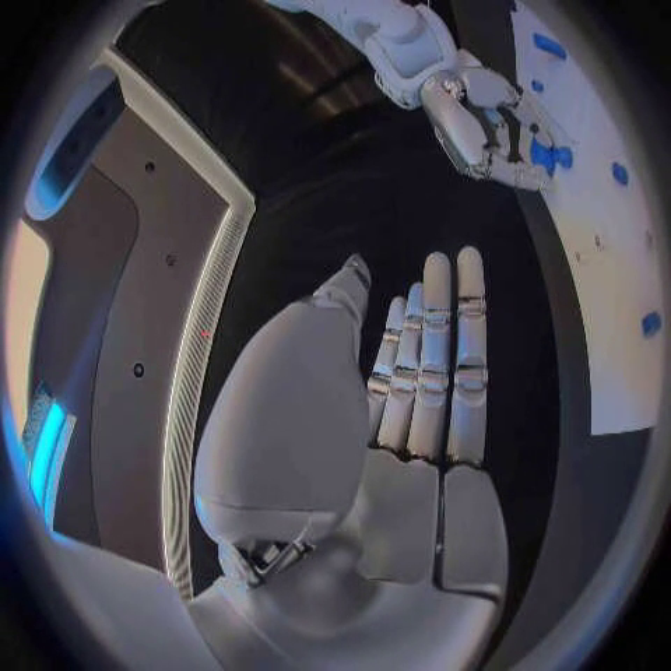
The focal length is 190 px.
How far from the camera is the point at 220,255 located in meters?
1.330

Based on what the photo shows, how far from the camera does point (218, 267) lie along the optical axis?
4.322 feet
